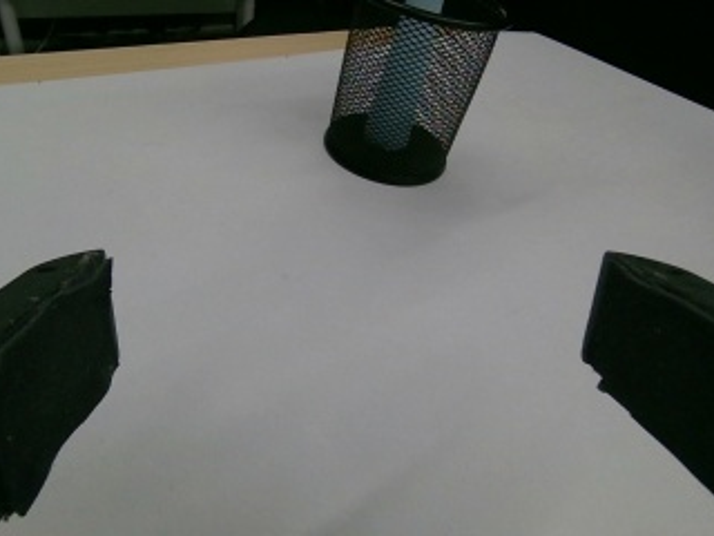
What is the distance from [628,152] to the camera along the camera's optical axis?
41.9cm

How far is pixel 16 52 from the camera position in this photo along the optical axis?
4.289 feet

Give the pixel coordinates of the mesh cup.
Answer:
(411, 94)

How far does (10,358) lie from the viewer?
0.057 meters

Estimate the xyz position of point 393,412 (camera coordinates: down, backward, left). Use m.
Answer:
(0.055, -0.188, -0.014)

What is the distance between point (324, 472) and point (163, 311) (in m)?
0.092

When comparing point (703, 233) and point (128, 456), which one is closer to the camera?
point (128, 456)

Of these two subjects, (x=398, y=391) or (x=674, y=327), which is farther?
(x=398, y=391)

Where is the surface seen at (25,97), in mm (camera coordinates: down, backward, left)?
(-109, -291, 211)

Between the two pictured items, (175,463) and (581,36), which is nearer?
(175,463)

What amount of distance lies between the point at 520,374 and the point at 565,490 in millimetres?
50

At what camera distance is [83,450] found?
149 mm

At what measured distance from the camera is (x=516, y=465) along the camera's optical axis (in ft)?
0.602

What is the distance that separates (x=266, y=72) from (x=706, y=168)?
377mm

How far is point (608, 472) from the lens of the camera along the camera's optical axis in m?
0.190

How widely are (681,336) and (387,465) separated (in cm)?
11.8

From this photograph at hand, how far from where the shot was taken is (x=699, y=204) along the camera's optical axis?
1.231ft

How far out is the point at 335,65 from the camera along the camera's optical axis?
1.402 feet
